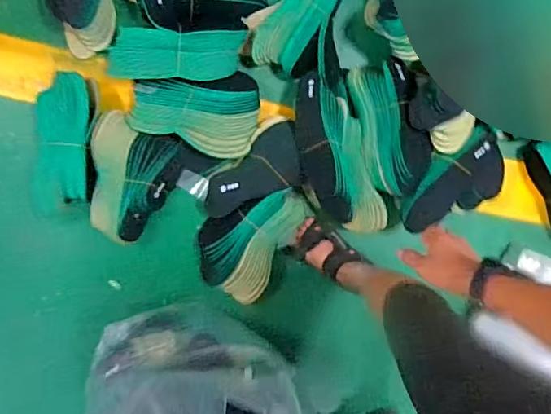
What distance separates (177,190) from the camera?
1064 mm

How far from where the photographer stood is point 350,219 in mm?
1064

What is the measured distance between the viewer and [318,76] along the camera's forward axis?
1.009m

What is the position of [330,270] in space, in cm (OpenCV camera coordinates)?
(12.5, 14.5, 108.6)

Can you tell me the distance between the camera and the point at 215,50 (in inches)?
39.83

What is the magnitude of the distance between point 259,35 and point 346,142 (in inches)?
11.67

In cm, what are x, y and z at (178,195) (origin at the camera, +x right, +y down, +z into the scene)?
(-21.6, -2.5, 107.0)

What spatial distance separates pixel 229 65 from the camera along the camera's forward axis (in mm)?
1030

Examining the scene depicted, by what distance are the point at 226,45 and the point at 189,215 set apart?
0.381 meters

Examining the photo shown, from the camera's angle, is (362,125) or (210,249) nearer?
(362,125)

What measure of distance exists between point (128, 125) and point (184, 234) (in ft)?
0.884

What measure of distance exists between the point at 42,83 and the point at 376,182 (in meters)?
0.746

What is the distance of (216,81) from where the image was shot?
1.026 meters

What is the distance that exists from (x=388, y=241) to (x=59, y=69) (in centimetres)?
79.8

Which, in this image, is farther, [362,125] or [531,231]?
[531,231]

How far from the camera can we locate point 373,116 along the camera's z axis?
3.303 feet

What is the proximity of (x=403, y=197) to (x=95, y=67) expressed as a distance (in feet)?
2.348

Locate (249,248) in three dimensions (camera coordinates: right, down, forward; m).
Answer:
(-0.059, 0.094, 1.079)

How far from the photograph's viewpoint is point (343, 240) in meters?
1.087

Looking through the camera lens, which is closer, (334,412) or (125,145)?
(125,145)

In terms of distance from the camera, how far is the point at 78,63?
1010 millimetres
